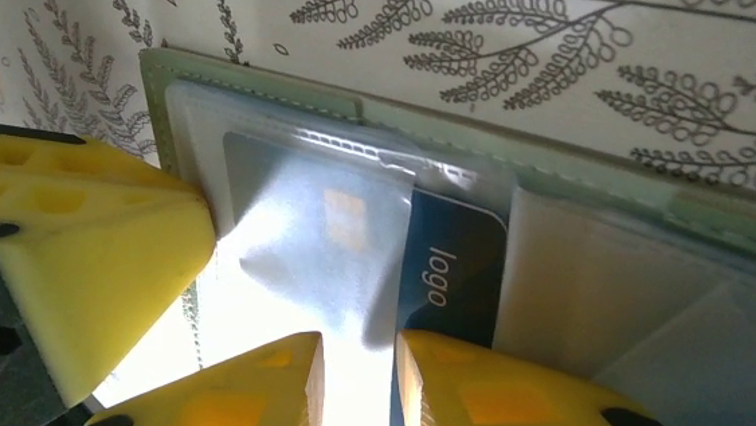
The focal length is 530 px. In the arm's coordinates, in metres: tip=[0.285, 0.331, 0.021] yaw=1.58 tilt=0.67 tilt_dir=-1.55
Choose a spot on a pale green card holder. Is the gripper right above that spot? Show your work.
Pale green card holder: at (157, 89)
Spot straight below the gripper: (386, 335)
Offset right in the picture ≈ -0.062 m
Offset up in the picture ≈ 0.037 m
Picture right, in the arm's axes = (cos(yaw), sin(yaw)) = (cos(1.58), sin(1.58)) = (-0.009, 1.000)
Picture up, in the arm's axes = (-sin(yaw), cos(yaw)) = (-1.000, -0.009)
Move = offset right × picture right + offset up × picture up = -0.062 × (-0.009, 1.000) + 0.037 × (-1.000, -0.009) = (-0.036, -0.062) m
Target = tip + move = (0.285, 0.331) + (-0.036, -0.062) = (0.249, 0.269) m
Distance to move = √((-0.036)² + (-0.062)²) = 0.072 m
Lined up (within 0.02 m)? 0.072 ≥ 0.02, so no
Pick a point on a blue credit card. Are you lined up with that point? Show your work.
Blue credit card: at (450, 264)
Spot straight below the gripper: (386, 335)
Offset right in the picture ≈ 0.012 m
Offset up in the picture ≈ 0.022 m
Picture right, in the arm's axes = (cos(yaw), sin(yaw)) = (cos(1.58), sin(1.58)) = (-0.009, 1.000)
Picture up, in the arm's axes = (-sin(yaw), cos(yaw)) = (-1.000, -0.009)
Move = offset right × picture right + offset up × picture up = 0.012 × (-0.009, 1.000) + 0.022 × (-1.000, -0.009) = (-0.022, 0.012) m
Target = tip + move = (0.285, 0.331) + (-0.022, 0.012) = (0.263, 0.343) m
Distance to move = √((-0.022)² + 0.012²) = 0.025 m
Lined up (within 0.02 m)? 0.025 ≥ 0.02, so no
